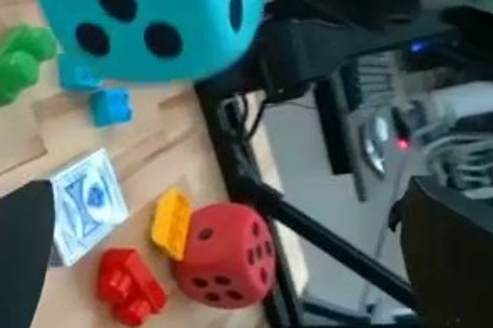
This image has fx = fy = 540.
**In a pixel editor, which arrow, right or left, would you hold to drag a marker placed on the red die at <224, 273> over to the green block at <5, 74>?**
left

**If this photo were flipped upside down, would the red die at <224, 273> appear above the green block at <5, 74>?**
yes

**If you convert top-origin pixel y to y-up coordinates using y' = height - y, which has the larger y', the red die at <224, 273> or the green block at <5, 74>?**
the green block

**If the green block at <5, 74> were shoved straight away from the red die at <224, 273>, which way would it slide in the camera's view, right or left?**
left

